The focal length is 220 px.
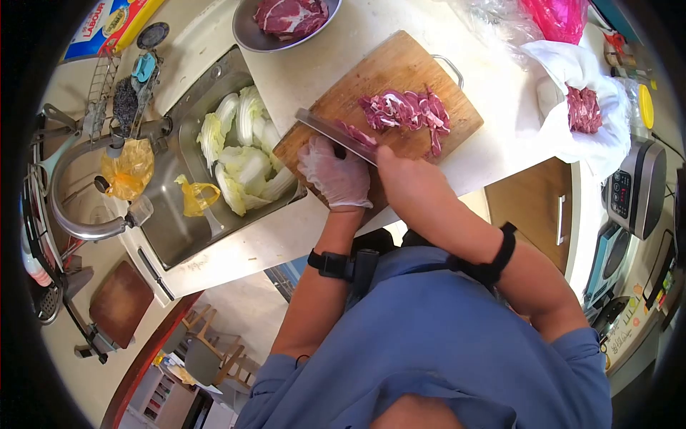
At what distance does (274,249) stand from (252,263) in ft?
0.272

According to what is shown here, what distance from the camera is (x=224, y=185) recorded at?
0.498 metres

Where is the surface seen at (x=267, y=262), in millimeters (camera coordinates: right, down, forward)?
(-211, 107, 487)

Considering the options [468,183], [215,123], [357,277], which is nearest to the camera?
[357,277]

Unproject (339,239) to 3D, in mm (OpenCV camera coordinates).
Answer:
(-25, 31, 321)

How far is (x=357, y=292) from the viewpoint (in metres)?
0.324

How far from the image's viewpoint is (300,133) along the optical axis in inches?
13.84

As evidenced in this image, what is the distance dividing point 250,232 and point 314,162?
25.4 cm

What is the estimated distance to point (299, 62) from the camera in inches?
12.35

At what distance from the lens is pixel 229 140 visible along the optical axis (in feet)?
1.524

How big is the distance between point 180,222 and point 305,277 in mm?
743

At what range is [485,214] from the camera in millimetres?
1273

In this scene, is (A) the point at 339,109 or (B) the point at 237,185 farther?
(B) the point at 237,185

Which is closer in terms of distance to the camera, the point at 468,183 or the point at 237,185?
the point at 468,183

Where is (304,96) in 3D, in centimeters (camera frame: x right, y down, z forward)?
(-9.1, -21.5, 34.1)

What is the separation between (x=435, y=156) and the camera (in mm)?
346

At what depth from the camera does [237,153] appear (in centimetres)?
47.1

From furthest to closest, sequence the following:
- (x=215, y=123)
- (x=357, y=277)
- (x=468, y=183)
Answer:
1. (x=215, y=123)
2. (x=468, y=183)
3. (x=357, y=277)

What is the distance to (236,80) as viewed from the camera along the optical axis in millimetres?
395

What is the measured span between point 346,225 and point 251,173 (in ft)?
1.017

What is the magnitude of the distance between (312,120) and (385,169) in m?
0.146

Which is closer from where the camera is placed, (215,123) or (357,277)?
(357,277)

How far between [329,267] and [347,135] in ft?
0.652
